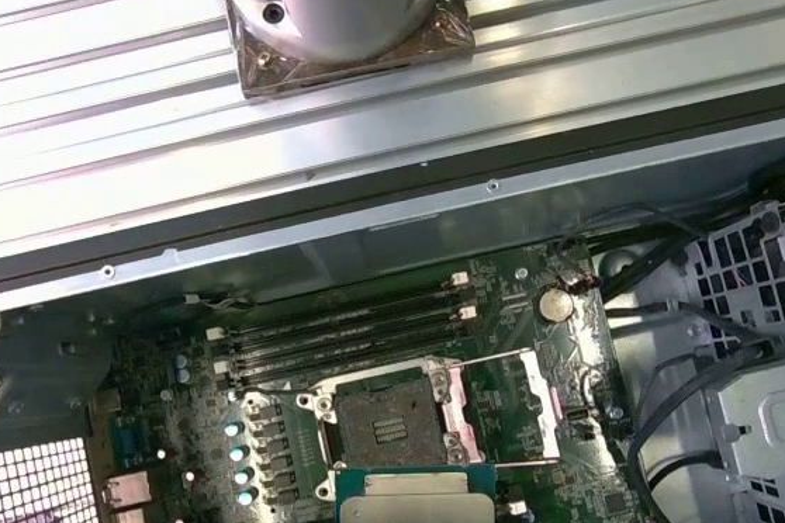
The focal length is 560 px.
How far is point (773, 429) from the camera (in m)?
0.251
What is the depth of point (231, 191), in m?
0.370
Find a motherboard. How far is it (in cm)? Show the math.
Pixel: (474, 360)
Opposite edges: (151, 497), (628, 415)
Size in pixels = sqrt((628 - 151)^2 + (497 - 415)^2) = 484 px
True size ≈ 28.2 cm
Distance = focal length * true size / size in pixels = 560 * 28.2 / 484 = 32.6 cm
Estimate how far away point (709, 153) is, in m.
0.195
